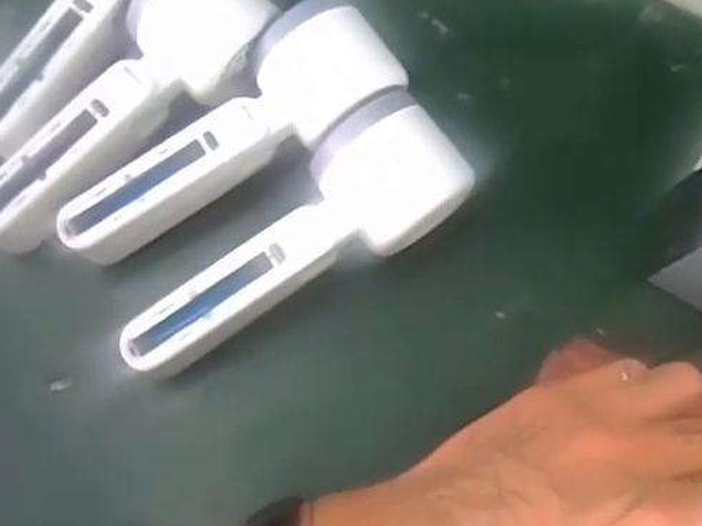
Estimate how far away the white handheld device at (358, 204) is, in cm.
37.3
